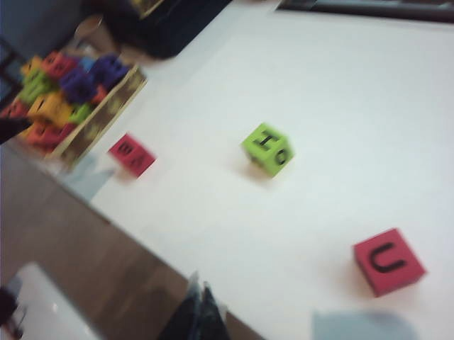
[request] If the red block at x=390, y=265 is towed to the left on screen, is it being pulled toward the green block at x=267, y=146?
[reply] yes
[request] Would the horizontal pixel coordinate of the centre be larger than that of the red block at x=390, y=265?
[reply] no
